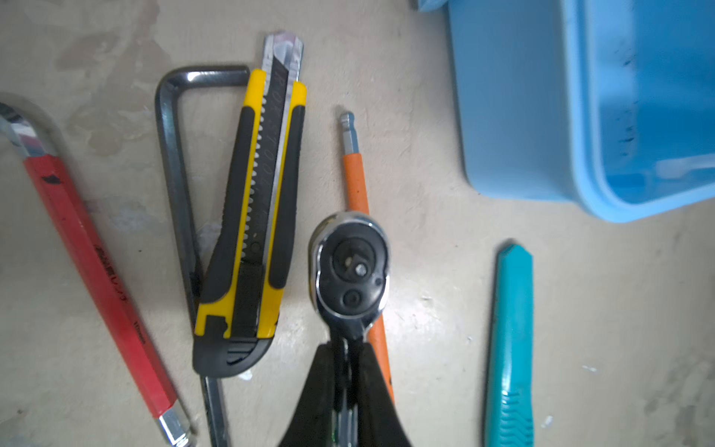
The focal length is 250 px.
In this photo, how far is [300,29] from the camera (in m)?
0.134

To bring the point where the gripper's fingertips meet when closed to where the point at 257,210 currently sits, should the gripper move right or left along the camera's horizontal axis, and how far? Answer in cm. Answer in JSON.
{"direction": "left", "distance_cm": 4.1}

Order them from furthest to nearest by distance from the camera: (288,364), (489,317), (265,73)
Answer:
(489,317) > (288,364) > (265,73)

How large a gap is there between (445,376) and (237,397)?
0.427 feet

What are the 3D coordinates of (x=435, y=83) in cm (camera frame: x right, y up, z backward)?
(5.6, 7.5, -15.0)

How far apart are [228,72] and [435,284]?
16.2cm

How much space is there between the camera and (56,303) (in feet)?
0.400

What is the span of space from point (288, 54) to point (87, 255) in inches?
5.14

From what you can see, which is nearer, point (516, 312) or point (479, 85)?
point (479, 85)

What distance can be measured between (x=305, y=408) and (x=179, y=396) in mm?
116

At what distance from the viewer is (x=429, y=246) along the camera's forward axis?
157mm

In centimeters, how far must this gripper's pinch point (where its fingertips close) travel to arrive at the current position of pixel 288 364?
6.7

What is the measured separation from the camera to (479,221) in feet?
0.534

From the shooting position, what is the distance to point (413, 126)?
15.0 centimetres

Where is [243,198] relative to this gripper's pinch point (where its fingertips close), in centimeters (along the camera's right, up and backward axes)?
(-4.7, 5.9, -2.6)

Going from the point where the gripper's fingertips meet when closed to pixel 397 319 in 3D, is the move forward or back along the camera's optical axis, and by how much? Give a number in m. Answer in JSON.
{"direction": "forward", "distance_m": 0.062}

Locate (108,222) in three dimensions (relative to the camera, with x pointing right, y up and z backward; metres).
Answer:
(-0.117, -0.003, -0.124)

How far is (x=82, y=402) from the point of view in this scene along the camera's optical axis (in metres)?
0.127

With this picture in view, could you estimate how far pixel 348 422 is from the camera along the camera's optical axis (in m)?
0.079

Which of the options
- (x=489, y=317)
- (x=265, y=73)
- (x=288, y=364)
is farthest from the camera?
(x=489, y=317)

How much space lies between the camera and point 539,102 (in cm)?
9.9

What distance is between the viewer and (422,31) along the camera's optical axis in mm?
146

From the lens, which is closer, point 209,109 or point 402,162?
point 209,109

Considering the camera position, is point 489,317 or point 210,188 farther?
point 489,317

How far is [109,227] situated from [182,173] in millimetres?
44

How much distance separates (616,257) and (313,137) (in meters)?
0.238

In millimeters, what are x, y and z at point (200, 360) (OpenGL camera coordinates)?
(-69, -65, -120)
